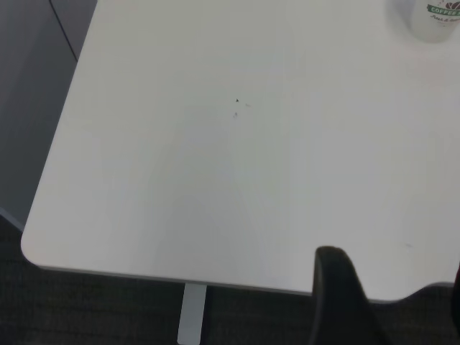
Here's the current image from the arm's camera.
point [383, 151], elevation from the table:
0.000m
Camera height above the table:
0.469m
